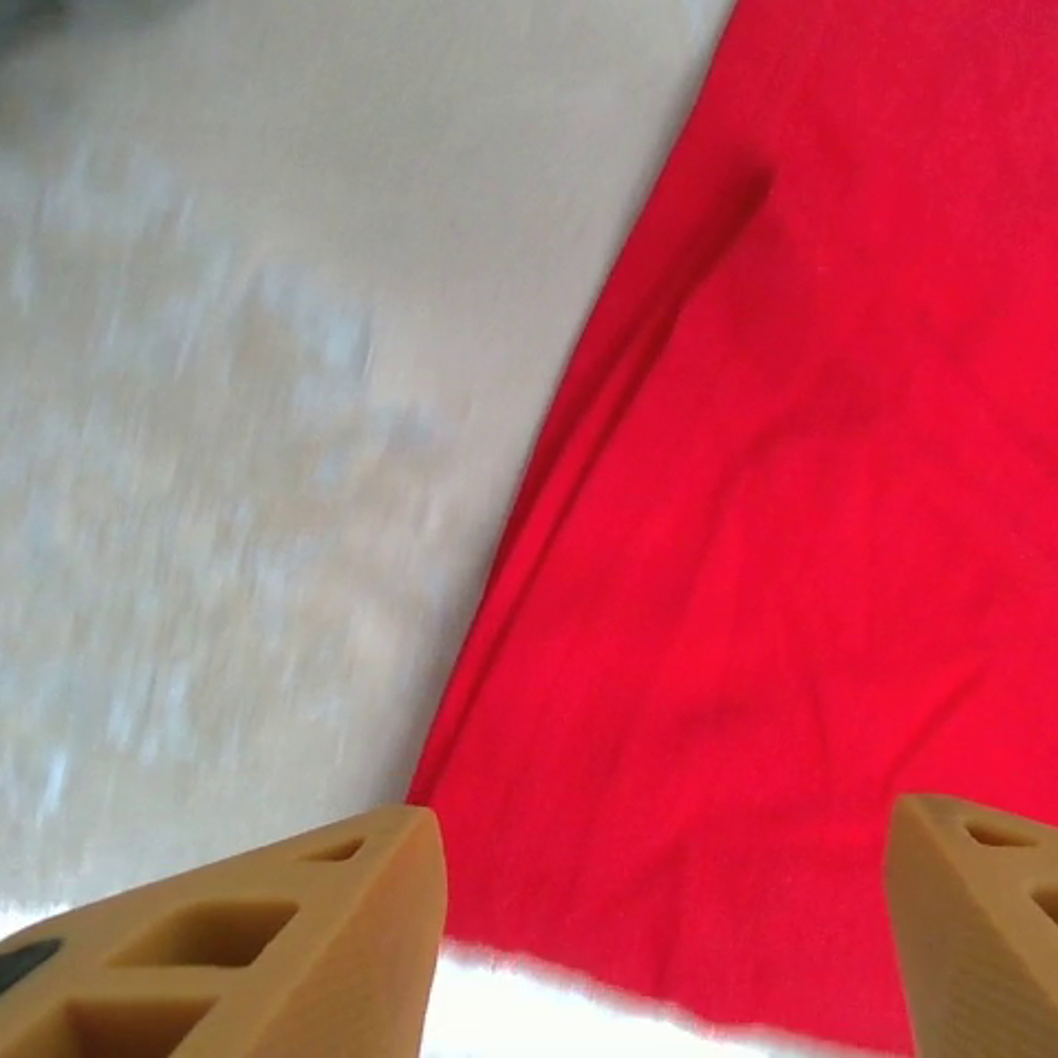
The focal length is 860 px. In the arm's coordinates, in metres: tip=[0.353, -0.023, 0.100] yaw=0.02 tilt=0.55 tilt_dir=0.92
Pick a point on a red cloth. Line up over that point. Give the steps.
Red cloth: at (946, 474)
Where the gripper would land: (509, 680)
Gap right in the picture: about 0.103 m
Gap up in the picture: about 0.043 m
Picture right, in the arm's axes = (cos(yaw), sin(yaw)) = (cos(0.02), sin(0.02)) = (1.000, 0.020)
Picture up, in the arm's axes = (-sin(yaw), cos(yaw)) = (-0.020, 1.000)
Move = gap right * picture right + gap up * picture up = 0.103 * (1.000, 0.020) + 0.043 * (-0.020, 1.000) = (0.102, 0.045) m
Goal = tip + move = (0.353, -0.023) + (0.102, 0.045) = (0.455, 0.022) m
Length of the move = sqrt(0.102^2 + 0.045^2) = 0.111 m
Lined up before moving (within 0.02 m)? 0.111 >= 0.02, so no
